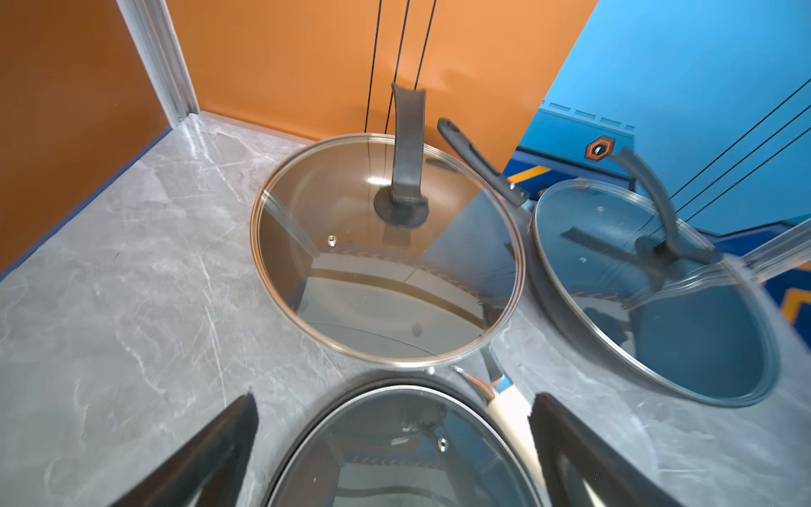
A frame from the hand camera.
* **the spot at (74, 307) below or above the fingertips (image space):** above
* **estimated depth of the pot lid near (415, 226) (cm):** 30.0
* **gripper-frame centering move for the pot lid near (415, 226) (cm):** right by 2.0, then down by 2.7
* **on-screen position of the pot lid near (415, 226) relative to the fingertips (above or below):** above
